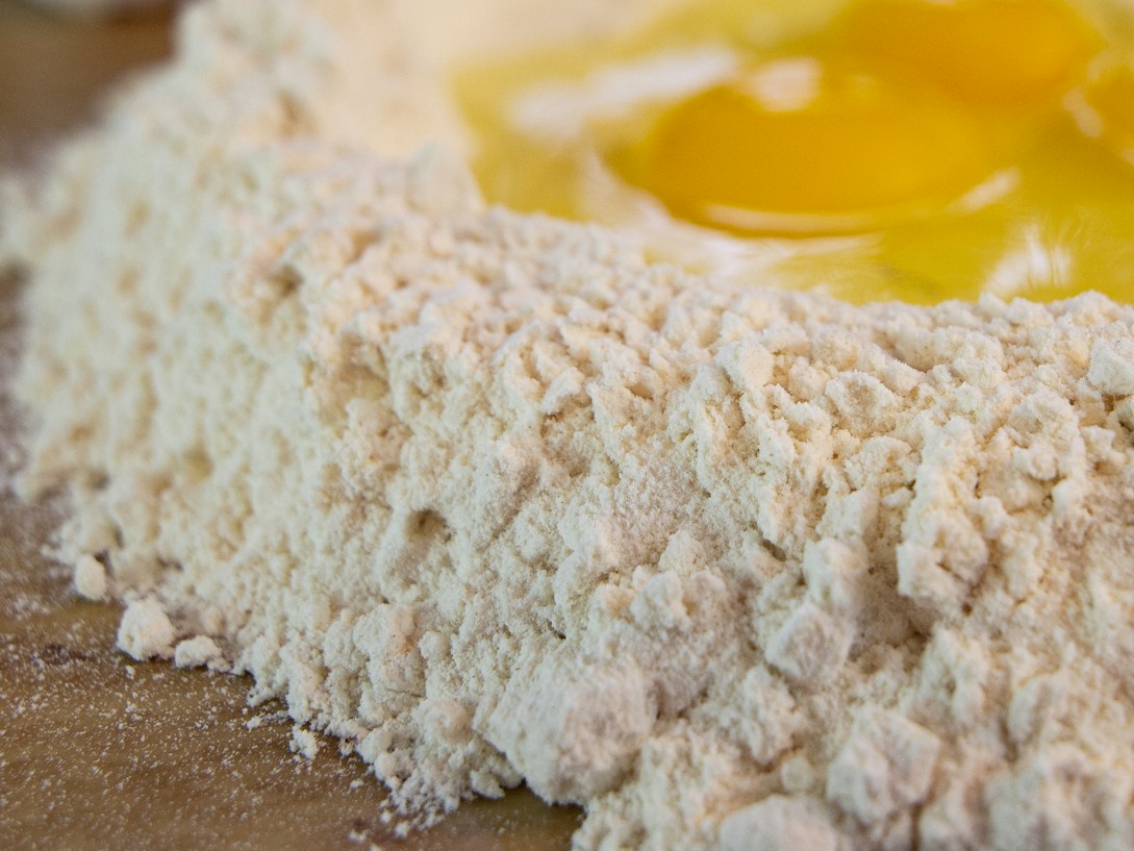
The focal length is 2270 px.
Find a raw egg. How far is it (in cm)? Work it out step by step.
Position in the image: (810, 150)
Endpoints: (621, 164), (993, 143)
Size in pixels = sqrt((993 - 621)^2 + (164 - 143)^2) = 373 px
Physical size: about 4.0 cm
Distance = focal length * physical size / size in pixels = 2270 * 4.0 / 373 = 24.3 cm
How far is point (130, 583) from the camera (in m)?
0.210
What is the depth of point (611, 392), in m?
0.195
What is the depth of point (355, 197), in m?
0.218
